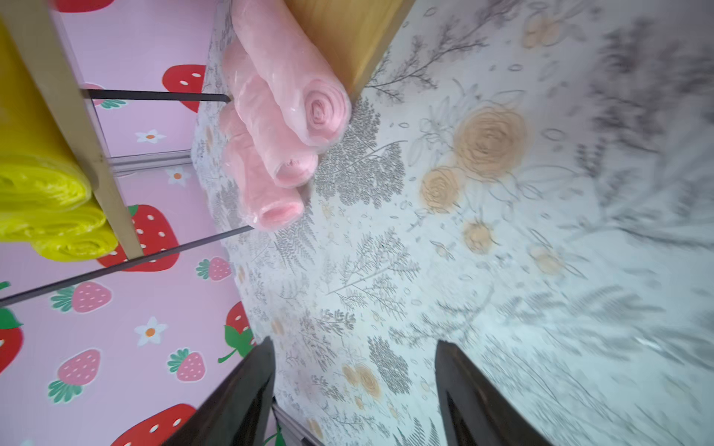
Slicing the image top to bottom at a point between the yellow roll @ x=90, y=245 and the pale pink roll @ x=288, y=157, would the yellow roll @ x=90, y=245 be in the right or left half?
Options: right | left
left
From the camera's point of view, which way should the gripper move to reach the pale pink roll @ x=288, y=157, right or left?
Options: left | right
left
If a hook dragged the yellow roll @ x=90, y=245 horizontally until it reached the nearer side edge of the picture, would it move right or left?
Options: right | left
left
